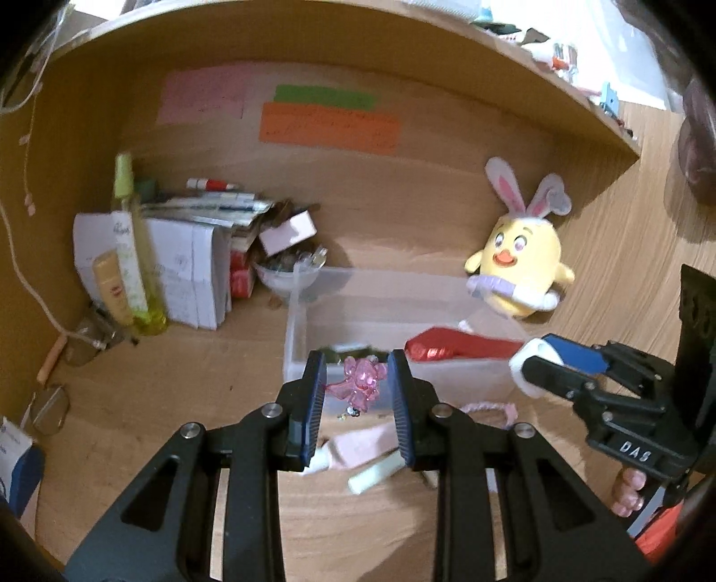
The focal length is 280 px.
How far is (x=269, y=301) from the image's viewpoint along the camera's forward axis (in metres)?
0.377

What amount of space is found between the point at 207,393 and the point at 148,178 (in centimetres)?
35.3

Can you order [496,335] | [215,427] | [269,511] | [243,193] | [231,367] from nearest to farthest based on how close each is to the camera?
[269,511]
[215,427]
[231,367]
[496,335]
[243,193]

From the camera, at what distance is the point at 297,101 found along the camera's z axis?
0.322 metres

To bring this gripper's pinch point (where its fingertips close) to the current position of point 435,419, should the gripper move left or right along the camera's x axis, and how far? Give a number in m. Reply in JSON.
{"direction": "right", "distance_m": 0.023}

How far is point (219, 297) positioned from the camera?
30.0cm

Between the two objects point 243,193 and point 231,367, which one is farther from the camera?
point 243,193

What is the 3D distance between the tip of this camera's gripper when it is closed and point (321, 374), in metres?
0.029

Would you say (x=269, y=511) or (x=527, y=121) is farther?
(x=527, y=121)

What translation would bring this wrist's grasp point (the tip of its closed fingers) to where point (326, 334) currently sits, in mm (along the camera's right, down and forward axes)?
(-40, 21, 209)

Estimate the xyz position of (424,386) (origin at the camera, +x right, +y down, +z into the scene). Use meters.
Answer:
(0.024, 0.035, 0.093)

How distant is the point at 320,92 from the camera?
32.1 centimetres

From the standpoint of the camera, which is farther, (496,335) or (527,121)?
(527,121)

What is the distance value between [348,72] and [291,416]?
16.62 inches

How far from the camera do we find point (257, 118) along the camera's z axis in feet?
1.064

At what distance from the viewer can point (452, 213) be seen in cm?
45.8

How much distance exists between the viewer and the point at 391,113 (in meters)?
0.352

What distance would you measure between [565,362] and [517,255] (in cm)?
26.5

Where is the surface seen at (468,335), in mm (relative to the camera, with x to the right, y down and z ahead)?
(127, 53, 297)

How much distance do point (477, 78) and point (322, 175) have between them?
0.268 metres

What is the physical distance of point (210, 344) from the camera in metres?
0.286

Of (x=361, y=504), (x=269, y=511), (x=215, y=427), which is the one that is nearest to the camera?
(x=269, y=511)

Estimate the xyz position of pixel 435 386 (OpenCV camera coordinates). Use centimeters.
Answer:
(7.1, 8.8, 23.4)

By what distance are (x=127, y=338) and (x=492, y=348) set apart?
1.405 ft

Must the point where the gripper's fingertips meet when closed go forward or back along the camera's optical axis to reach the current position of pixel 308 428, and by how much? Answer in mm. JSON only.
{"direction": "back", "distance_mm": 57}

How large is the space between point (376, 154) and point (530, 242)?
0.278 m

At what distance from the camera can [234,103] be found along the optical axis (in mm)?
303
